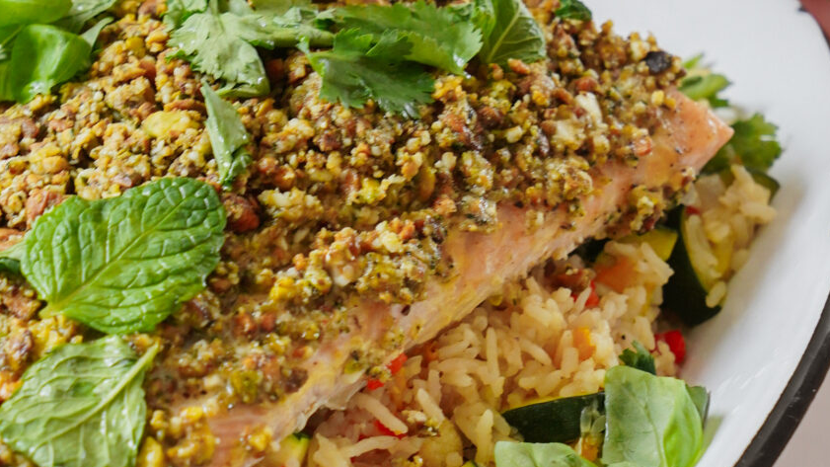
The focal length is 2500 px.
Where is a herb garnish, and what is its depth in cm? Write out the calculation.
Position in the image: (126, 253)
Edges: (30, 282), (222, 223)
Size in the image = sqrt((222 - 30)^2 + (282 - 223)^2) = 201 px
True size: about 4.5 cm
Distance from the camera = focal length * true size / size in the image = 2500 * 4.5 / 201 = 56.0 cm
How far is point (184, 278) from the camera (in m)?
0.551
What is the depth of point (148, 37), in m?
0.614
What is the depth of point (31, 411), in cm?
53.5
